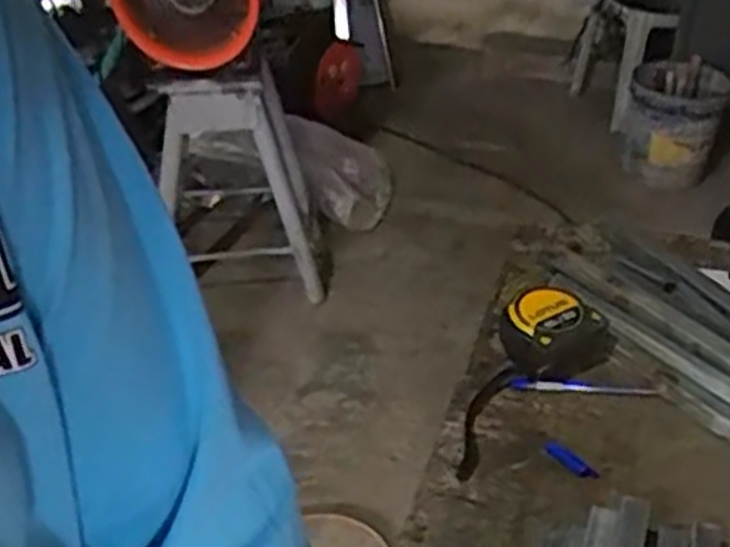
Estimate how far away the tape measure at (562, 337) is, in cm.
86.4
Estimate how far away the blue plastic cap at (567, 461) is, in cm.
75.7
